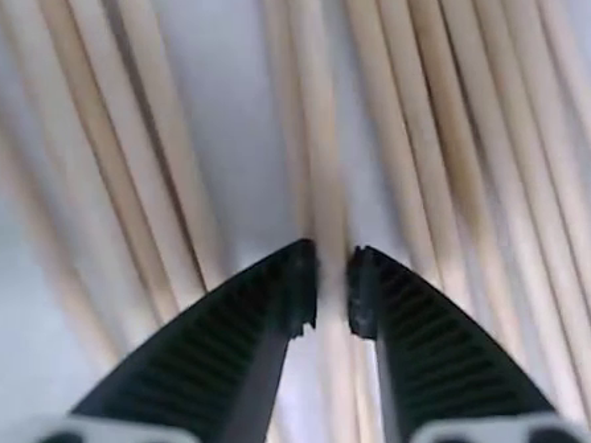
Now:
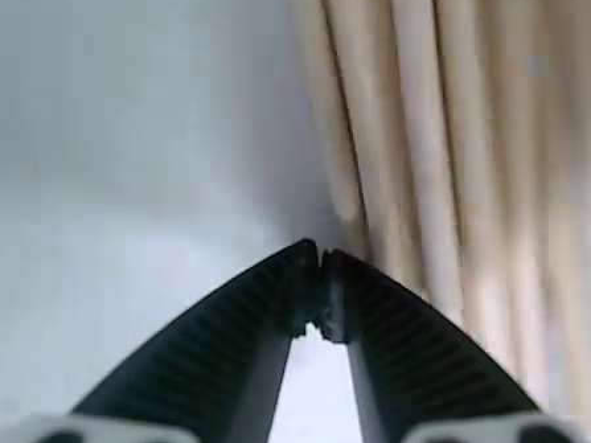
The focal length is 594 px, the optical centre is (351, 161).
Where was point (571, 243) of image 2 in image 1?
[525, 342]
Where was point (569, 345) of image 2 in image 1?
hidden
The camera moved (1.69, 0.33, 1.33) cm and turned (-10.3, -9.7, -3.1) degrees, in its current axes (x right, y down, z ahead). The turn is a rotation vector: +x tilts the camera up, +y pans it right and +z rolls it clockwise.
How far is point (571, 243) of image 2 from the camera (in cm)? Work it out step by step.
In image 1: (525, 342)
Lens distortion: small
Without the rotation = (525, 342) rotated by (10.3, 9.7, 3.1) degrees = (624, 250)
Disparity in x = 624 - 571 = 53 px
Pixels from centre = 624 - 351 = 273 px
Depth = (focal length * move right - pixels from centre * move ahead) / disparity = (594 * 1.69 - 273 * 1.33) / 53 = (1003.86 - 363.09) / 53 = 640.77 / 53 = 12.1 cm
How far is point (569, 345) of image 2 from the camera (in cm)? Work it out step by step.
In image 1: hidden, so can't triangulate
Depth ≈ 13.2 cm
